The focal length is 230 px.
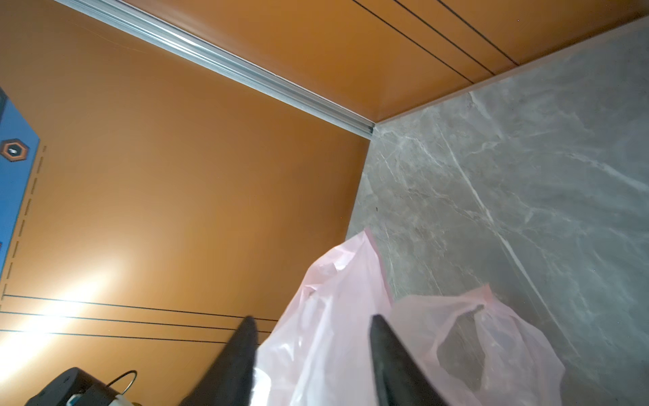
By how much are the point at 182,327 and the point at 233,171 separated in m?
0.42

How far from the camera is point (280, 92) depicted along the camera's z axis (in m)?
0.65

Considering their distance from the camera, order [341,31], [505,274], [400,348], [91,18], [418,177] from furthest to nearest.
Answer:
[91,18] → [418,177] → [341,31] → [505,274] → [400,348]

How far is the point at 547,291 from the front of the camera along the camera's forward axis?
9.94 inches

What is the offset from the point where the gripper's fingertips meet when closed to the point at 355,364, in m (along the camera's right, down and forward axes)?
(0.025, 0.047, 0.047)

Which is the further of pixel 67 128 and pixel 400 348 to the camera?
pixel 67 128

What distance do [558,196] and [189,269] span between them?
736 mm

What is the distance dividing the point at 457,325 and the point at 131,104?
0.78 m

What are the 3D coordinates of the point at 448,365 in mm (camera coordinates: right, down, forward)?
(189, 227, 326)

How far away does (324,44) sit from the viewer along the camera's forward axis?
0.45m

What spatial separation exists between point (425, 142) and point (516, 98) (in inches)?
6.38

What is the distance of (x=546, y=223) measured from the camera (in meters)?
0.27

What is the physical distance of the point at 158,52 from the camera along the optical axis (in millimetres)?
559

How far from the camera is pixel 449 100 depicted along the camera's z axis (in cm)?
45.0

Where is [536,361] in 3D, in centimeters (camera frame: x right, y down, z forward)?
(23.6, 16.5, 24.4)

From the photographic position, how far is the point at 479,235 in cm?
33.3

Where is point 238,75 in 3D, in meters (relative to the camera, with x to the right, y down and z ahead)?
(-0.209, -0.304, 0.613)

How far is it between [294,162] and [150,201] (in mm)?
386

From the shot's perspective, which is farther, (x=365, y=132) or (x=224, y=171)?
(x=365, y=132)

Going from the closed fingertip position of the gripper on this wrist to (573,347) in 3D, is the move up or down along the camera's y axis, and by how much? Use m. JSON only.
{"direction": "down", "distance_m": 0.089}

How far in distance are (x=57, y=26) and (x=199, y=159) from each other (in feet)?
1.24

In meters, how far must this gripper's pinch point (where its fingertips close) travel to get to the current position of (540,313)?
0.30

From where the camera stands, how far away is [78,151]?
0.52 m

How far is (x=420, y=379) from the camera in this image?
0.198 feet

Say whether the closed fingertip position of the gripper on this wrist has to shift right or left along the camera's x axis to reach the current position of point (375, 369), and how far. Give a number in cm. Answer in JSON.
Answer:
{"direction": "right", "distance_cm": 1.8}

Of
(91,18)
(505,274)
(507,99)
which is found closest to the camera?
(505,274)

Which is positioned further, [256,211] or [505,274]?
[256,211]
